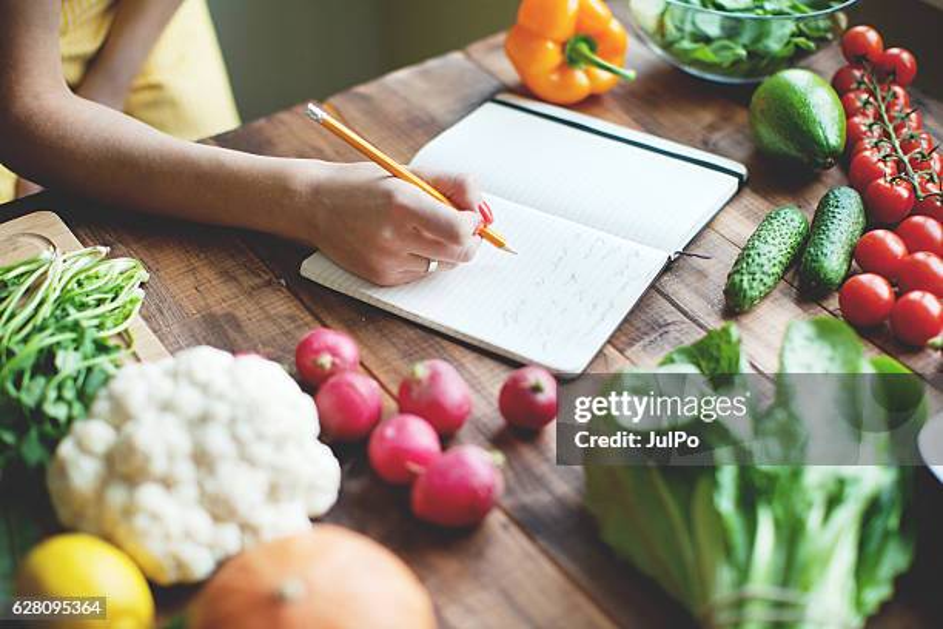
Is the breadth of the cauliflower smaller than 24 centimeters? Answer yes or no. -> yes
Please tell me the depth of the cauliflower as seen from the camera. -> Looks like 72.1 centimeters.
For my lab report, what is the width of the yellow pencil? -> Roughly 0.8 centimeters.
